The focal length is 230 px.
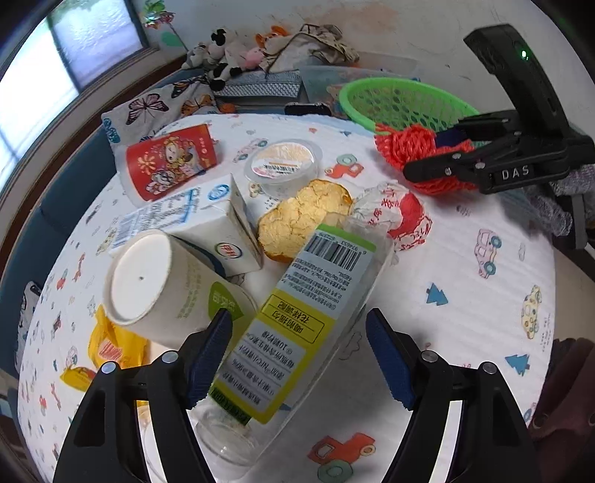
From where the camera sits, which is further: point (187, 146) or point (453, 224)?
point (187, 146)

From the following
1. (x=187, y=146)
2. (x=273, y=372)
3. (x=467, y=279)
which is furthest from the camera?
(x=187, y=146)

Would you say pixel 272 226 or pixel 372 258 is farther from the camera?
pixel 272 226

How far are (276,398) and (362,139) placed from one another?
0.26 metres

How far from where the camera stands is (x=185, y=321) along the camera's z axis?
96mm

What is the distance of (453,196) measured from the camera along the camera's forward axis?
0.586ft

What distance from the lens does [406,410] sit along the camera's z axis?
0.11m

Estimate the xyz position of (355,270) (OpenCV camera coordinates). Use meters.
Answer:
(0.027, 0.008, 0.104)

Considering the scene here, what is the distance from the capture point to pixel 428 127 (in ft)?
1.23

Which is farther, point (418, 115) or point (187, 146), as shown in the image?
point (418, 115)

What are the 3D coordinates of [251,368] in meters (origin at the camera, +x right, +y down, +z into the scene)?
(-0.020, 0.050, 0.090)

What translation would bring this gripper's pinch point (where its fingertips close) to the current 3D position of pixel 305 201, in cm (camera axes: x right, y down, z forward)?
(0.7, -7.4, 4.5)

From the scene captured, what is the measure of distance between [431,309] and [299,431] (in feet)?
0.39

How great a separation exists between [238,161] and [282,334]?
227 millimetres

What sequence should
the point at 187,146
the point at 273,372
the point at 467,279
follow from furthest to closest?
1. the point at 187,146
2. the point at 467,279
3. the point at 273,372

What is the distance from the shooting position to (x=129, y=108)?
674 millimetres

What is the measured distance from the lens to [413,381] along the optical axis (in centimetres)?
6.4

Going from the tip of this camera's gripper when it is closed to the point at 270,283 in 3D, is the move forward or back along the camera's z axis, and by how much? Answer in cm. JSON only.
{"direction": "forward", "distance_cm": 3.8}

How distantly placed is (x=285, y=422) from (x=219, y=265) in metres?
0.12

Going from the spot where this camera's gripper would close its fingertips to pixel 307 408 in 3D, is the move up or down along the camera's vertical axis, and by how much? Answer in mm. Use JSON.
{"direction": "down", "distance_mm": 63}

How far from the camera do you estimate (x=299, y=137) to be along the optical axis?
257mm

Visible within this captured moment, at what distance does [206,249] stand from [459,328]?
18.0cm

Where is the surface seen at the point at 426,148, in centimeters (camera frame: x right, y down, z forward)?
(10.5, -8.5, 15.0)

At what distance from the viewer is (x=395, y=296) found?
0.481 feet

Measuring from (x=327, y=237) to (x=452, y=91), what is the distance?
101.7 centimetres

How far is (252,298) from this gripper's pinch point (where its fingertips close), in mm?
47

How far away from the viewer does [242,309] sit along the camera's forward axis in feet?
0.46
